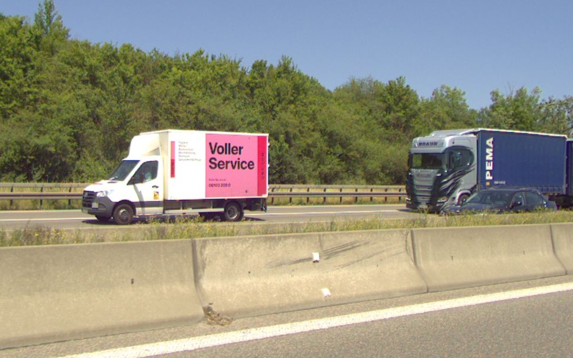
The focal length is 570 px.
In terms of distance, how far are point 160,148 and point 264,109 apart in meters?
28.8

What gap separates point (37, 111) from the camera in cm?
3535

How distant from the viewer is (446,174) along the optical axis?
2886 centimetres

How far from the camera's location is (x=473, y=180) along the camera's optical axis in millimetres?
29868

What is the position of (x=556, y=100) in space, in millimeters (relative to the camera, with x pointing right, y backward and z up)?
(29957, -70588, 8544)

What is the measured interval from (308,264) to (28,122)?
3271 cm

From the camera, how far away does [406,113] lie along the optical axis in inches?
2607

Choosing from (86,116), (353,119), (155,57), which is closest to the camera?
(86,116)

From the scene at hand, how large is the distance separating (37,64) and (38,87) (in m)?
3.35

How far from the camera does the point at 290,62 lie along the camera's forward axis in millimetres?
54652

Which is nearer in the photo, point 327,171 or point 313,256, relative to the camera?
point 313,256

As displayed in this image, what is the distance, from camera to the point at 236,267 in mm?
6286

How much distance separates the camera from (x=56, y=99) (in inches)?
1407

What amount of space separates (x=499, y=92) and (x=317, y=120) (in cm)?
3956

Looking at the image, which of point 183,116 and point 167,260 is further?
point 183,116

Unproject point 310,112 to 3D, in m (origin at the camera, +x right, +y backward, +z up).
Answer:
(2.07, -53.76, 5.91)

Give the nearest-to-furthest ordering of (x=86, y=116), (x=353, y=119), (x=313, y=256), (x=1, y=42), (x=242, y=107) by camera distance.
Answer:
1. (x=313, y=256)
2. (x=1, y=42)
3. (x=86, y=116)
4. (x=242, y=107)
5. (x=353, y=119)

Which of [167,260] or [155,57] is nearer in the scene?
[167,260]

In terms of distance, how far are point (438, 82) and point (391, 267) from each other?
7818cm

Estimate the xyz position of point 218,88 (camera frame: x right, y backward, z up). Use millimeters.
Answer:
(-5756, -47113, 7267)

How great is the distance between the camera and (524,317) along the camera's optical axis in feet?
21.6

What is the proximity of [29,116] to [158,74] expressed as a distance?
15.7 m

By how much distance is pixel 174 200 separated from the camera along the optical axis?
64.9ft
